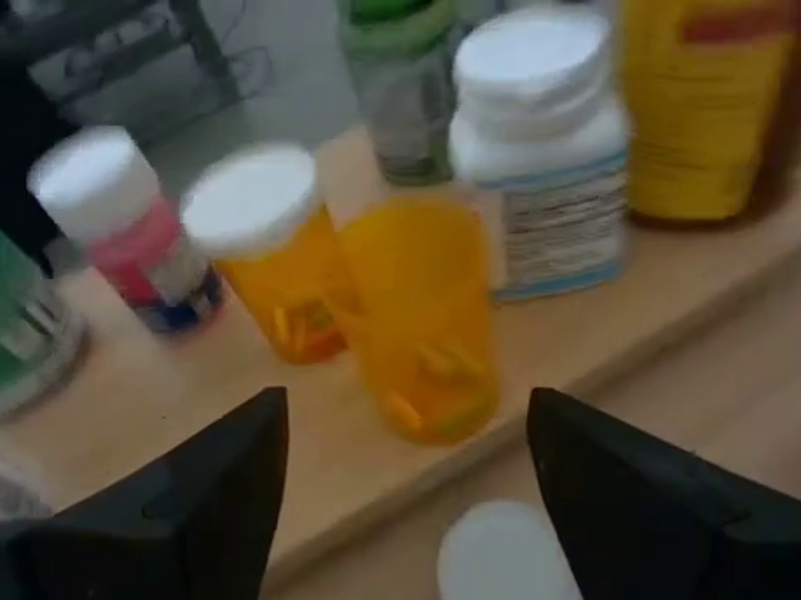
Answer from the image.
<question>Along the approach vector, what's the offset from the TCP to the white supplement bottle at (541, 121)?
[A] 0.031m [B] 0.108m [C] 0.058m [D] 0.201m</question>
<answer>C</answer>
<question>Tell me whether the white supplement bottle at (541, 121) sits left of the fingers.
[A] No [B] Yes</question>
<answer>A</answer>
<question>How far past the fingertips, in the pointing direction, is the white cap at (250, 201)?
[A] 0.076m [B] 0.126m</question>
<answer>A</answer>
